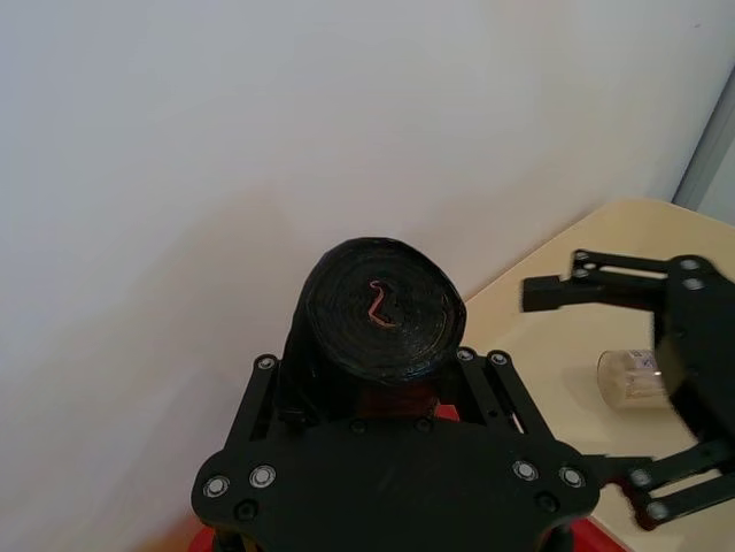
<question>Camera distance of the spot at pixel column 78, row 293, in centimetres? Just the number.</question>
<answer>16.9</answer>
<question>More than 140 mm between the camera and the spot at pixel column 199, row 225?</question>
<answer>Yes.</answer>
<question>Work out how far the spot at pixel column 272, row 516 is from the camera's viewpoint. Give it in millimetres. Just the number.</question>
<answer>101</answer>
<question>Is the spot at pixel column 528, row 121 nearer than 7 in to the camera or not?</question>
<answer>No.</answer>
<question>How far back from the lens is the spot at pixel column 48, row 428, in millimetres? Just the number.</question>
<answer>187</answer>
